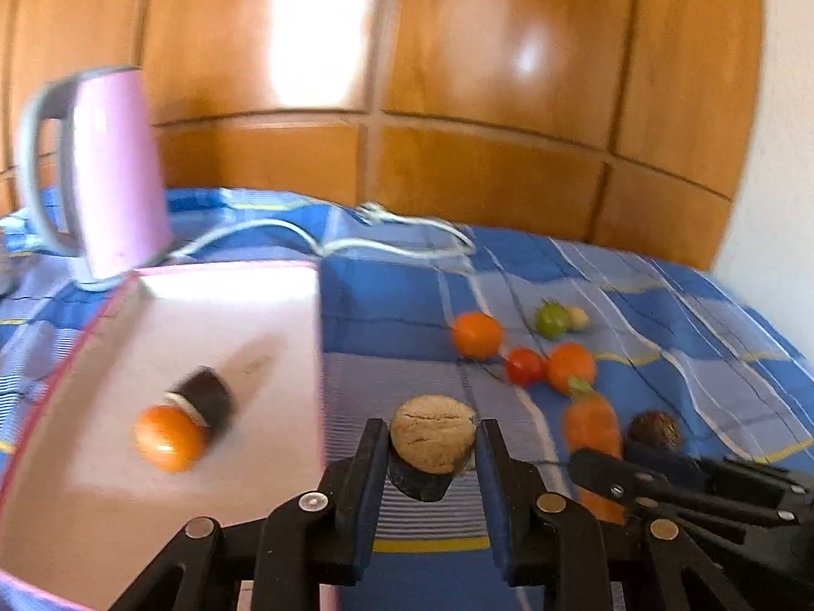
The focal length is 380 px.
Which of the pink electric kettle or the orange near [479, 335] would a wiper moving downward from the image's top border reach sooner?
the pink electric kettle

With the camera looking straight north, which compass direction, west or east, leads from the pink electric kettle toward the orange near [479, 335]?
east

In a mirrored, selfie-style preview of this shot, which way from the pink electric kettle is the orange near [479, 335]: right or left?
left

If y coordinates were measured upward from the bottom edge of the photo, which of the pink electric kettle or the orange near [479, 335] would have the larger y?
the pink electric kettle

